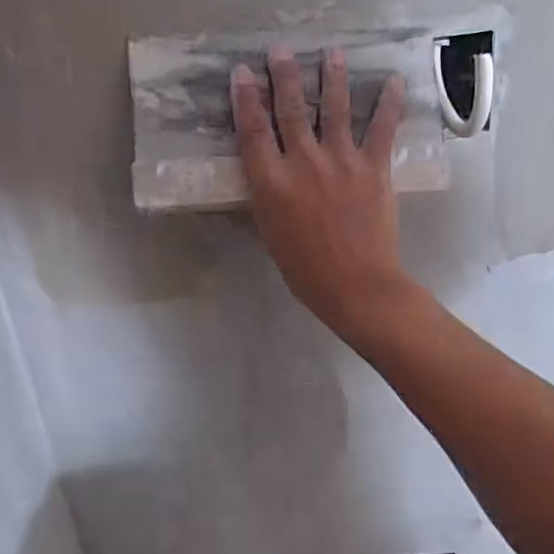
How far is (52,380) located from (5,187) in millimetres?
158

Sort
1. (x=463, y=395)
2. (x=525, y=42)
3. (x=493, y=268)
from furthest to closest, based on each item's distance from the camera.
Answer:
(x=493, y=268) > (x=525, y=42) > (x=463, y=395)

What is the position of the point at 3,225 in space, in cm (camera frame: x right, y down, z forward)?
(-18.9, -3.6, 39.4)

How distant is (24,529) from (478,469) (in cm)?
32.8

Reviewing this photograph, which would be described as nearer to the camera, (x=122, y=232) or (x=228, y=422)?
(x=122, y=232)

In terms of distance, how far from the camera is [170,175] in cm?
34.8

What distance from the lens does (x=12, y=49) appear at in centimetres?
35.9

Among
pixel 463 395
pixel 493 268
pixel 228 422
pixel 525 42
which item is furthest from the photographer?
pixel 228 422

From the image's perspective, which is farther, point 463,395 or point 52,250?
point 52,250

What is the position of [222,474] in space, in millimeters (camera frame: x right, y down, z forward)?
(-51, 185, 536)

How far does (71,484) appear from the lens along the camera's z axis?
50.0cm

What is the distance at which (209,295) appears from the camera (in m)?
0.46

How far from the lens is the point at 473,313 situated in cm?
47.6

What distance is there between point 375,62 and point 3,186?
26.4 centimetres

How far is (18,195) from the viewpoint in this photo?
0.39 m

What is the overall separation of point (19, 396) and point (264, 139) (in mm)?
269

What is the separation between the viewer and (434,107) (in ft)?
1.24

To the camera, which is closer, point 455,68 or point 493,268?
point 455,68

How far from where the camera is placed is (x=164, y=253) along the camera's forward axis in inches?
17.17

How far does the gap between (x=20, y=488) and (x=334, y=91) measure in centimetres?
35.7

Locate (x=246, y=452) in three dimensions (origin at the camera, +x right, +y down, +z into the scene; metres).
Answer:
(-0.028, 0.162, 0.526)

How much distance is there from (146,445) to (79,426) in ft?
0.21

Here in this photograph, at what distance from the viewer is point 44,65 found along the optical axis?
369 millimetres
